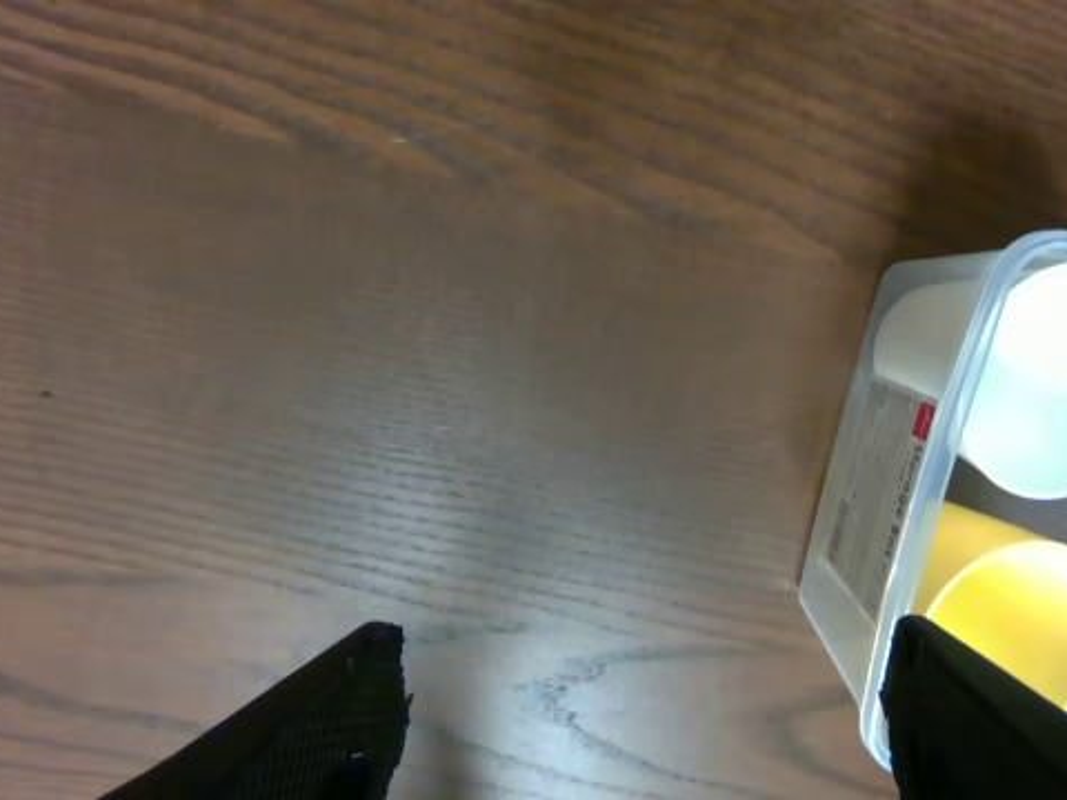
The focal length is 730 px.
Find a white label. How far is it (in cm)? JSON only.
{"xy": [899, 412], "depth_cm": 25.9}
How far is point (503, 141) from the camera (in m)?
0.276
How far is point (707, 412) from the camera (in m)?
0.310
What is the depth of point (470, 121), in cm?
27.3
